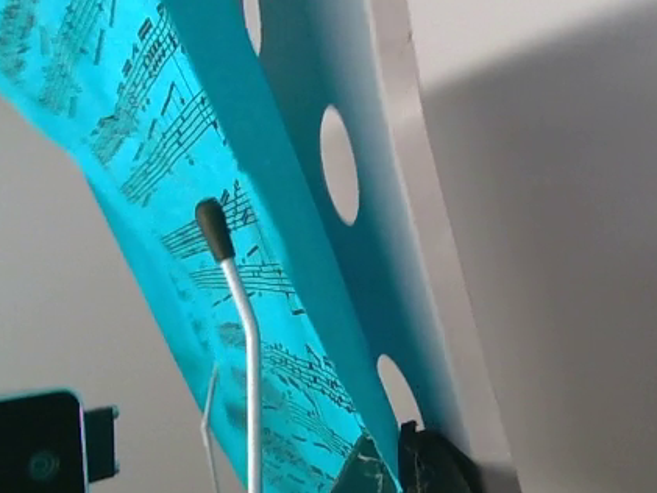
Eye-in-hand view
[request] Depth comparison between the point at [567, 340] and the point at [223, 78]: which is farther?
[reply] the point at [567, 340]
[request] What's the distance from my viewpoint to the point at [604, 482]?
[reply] 50.3 cm
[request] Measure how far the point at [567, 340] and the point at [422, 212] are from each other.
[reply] 45.7 cm
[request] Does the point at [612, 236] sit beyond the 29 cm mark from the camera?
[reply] yep
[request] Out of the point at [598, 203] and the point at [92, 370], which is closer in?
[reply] the point at [598, 203]
